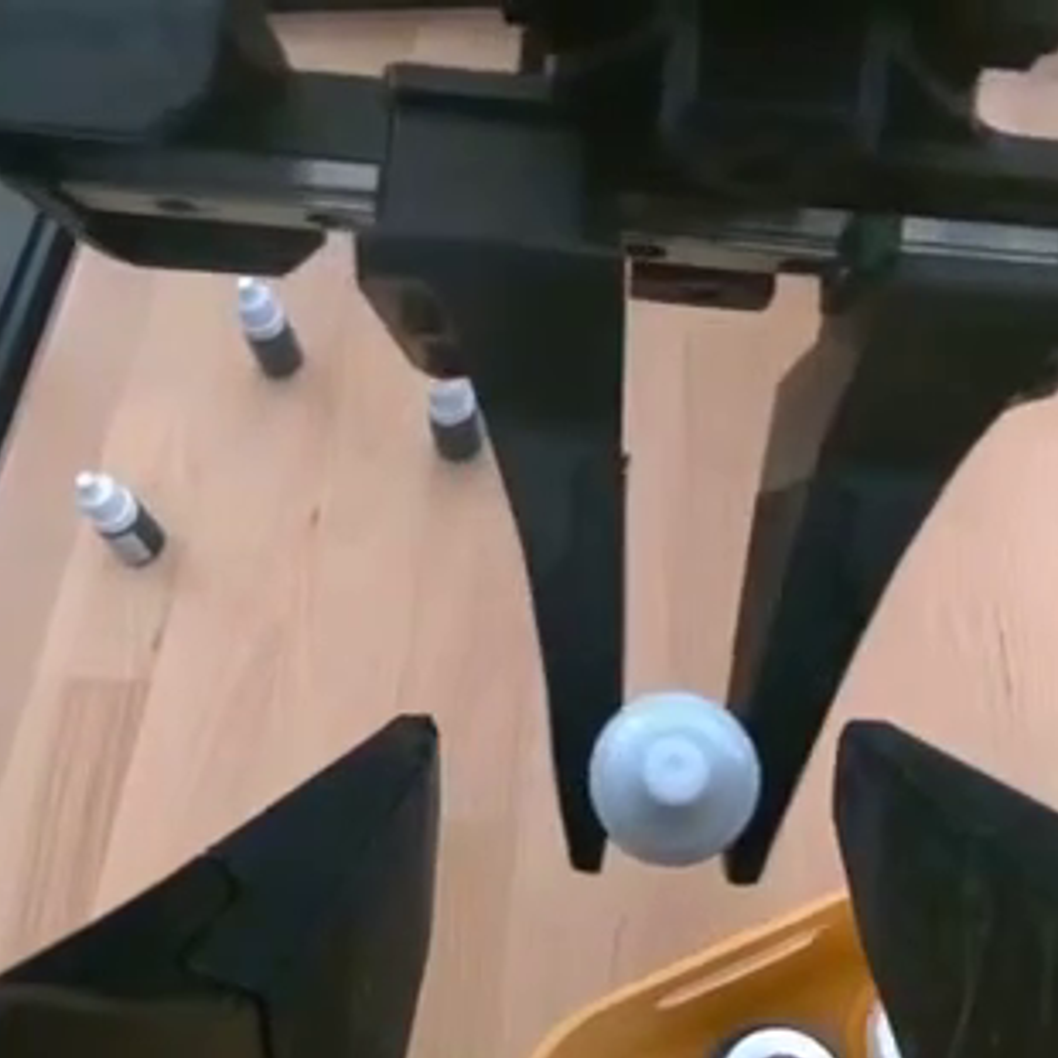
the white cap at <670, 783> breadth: 1.8 centimetres.
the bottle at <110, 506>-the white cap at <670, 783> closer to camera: The white cap.
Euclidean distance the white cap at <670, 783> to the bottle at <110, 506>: 33.7 centimetres.
